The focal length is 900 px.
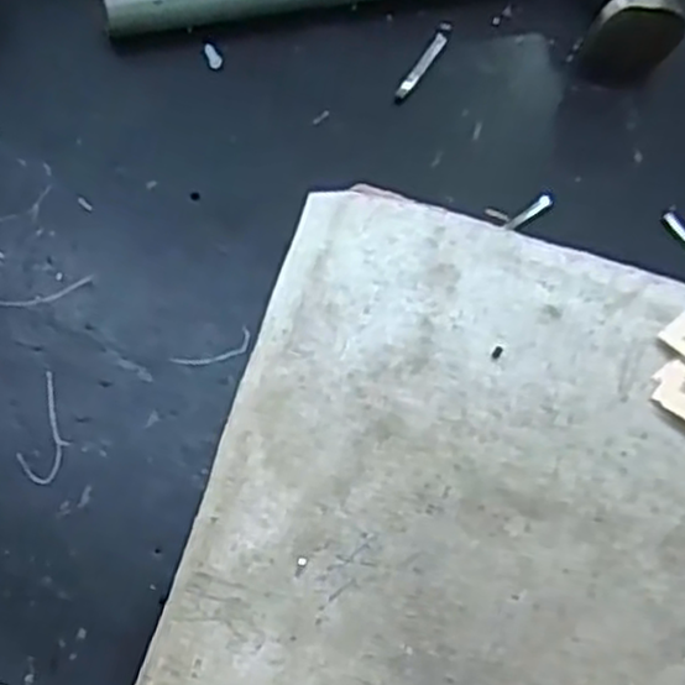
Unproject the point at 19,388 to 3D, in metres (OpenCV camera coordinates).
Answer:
(-0.116, 0.016, 0.313)

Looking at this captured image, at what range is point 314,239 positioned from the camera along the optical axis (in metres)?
0.329

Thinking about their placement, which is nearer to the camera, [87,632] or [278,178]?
[87,632]

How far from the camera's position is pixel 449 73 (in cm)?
40.8

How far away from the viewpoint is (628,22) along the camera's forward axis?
0.403m

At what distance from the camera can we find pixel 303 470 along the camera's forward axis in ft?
0.930

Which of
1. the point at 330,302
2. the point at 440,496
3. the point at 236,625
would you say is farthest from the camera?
the point at 330,302

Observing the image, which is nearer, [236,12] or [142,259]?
[142,259]

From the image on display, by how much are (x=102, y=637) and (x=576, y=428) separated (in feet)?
0.552

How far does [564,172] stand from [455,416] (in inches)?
5.44

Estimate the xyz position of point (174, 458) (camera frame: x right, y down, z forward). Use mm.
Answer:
(-59, 40, 310)

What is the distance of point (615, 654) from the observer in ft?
0.882

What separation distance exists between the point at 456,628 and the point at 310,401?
0.085m

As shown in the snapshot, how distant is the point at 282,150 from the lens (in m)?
0.383

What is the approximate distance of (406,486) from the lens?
286mm

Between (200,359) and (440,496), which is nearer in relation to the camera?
(440,496)

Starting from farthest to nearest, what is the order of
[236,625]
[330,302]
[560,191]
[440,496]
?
[560,191]
[330,302]
[440,496]
[236,625]

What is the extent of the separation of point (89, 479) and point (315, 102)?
18.9cm

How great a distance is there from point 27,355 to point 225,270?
0.082 meters

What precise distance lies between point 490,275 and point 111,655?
0.182 m

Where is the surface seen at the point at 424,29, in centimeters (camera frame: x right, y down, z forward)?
(3.3, -13.3, 41.9)

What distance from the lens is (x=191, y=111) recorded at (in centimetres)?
38.7

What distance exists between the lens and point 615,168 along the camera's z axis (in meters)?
0.396
